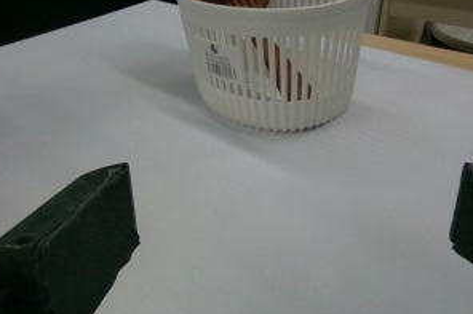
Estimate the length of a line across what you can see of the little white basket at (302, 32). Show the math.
True span ≈ 13.7 cm
Edge pixels: (194, 68), (361, 34)
Apparent span = √((361 - 194)² + (68 - 34)²) = 170 px
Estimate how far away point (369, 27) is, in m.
1.471
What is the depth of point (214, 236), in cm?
20.9
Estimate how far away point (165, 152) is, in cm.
27.7
